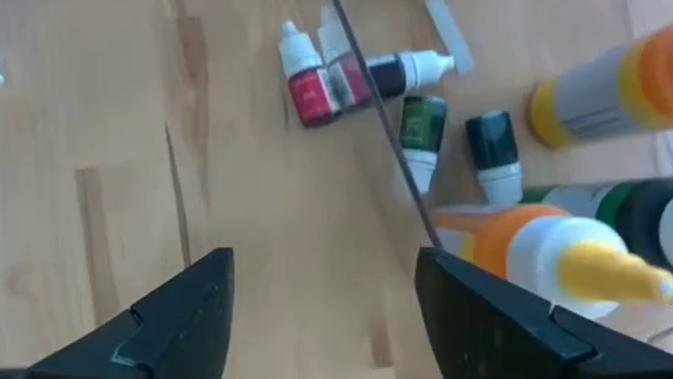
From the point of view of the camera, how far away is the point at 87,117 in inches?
8.13

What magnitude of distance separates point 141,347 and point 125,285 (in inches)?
6.39

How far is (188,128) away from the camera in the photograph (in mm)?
213

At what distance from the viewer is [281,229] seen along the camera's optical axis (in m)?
0.216

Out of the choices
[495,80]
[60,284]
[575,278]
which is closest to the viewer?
[575,278]

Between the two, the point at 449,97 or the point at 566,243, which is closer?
the point at 566,243

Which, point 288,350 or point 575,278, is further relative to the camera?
point 288,350

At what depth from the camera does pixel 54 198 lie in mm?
203

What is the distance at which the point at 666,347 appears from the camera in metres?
0.239

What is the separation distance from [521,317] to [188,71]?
185 millimetres

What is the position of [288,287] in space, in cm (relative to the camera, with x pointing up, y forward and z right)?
(-4.5, 21.6, -2.2)

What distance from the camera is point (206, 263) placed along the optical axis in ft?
0.306

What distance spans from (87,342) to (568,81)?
0.204 meters

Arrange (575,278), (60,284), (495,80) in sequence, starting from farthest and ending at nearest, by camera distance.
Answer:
1. (495,80)
2. (60,284)
3. (575,278)

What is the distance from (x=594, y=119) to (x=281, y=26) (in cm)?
13.8

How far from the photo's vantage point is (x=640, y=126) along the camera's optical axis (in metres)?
0.177

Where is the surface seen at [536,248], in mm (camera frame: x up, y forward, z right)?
(-16, 131, 53)

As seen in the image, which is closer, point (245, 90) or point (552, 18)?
point (245, 90)

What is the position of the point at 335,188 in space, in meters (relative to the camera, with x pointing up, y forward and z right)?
(0.000, 0.221, -0.001)

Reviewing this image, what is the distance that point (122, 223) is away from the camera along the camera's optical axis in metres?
0.206

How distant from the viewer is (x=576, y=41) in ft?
0.789

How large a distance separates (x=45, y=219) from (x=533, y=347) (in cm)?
20.8

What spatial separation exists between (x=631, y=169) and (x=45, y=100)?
0.279 metres
